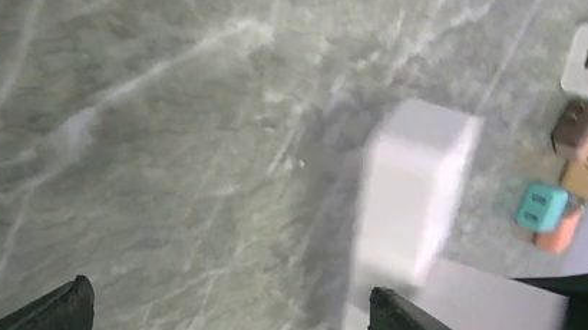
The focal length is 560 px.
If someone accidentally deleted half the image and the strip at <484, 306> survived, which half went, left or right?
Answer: Left.
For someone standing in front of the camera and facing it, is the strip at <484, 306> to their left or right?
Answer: Left.
